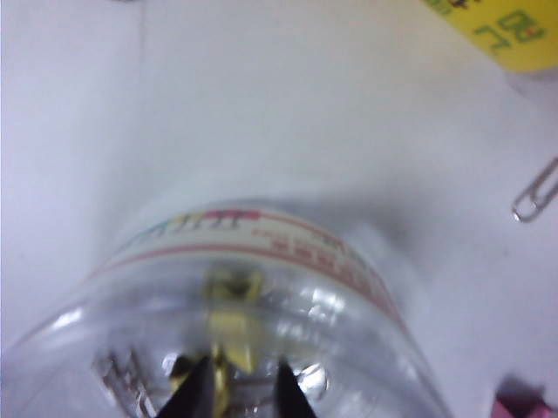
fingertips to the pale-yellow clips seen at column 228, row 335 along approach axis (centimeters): 2
